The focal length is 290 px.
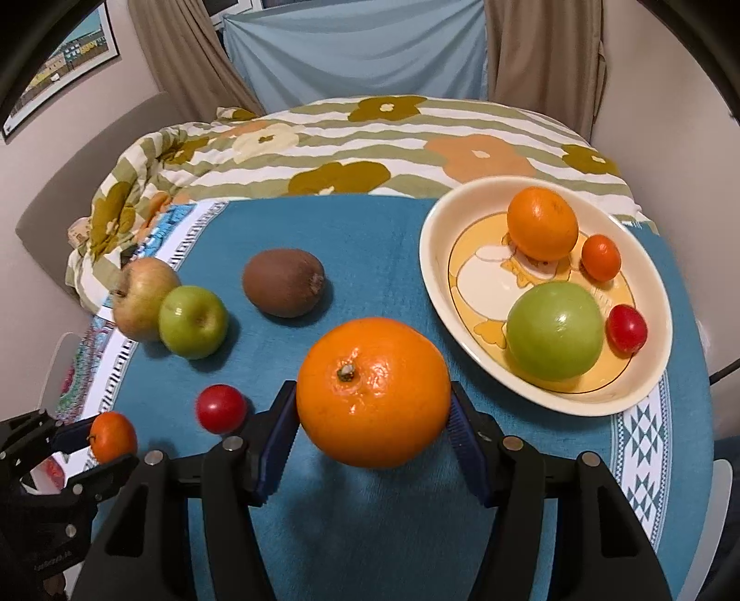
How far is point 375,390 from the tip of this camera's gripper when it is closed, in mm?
45

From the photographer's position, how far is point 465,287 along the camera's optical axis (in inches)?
7.21

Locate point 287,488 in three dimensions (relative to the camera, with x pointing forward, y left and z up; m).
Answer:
(0.135, 0.047, -0.098)

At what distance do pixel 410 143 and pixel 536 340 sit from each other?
2.385 feet

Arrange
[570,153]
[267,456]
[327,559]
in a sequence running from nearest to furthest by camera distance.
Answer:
[267,456] < [327,559] < [570,153]

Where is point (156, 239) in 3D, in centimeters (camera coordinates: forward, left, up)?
(29.2, 29.0, 10.3)

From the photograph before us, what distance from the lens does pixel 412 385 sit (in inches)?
3.46

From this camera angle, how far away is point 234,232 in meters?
0.265

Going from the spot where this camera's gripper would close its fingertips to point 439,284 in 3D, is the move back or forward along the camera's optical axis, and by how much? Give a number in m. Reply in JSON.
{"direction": "forward", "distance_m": 0.027}

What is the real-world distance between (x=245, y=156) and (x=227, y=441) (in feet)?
3.228

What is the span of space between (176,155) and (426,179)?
105.0 cm

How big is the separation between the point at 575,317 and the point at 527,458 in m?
0.078

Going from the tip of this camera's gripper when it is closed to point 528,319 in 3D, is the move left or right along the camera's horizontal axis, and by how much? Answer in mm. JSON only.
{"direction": "right", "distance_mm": 75}

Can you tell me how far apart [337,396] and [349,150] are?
76.7cm

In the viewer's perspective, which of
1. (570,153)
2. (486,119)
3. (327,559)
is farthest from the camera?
(486,119)

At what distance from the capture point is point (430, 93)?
106.4cm

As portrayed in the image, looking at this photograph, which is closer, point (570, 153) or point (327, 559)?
point (327, 559)

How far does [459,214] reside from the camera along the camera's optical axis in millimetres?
201

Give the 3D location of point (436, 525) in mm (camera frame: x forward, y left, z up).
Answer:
(116, -34, -110)

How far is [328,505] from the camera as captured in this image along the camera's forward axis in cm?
12.8

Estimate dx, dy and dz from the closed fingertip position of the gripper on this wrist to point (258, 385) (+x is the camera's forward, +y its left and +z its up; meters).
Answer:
(0.042, 0.074, -0.009)

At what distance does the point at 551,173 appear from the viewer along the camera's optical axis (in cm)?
55.2

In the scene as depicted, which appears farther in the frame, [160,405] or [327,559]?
[160,405]

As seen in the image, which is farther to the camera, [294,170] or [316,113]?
[316,113]

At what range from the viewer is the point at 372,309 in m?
0.191

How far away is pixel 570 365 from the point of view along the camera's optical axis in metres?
0.109

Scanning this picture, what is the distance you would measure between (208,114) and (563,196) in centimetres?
183.2
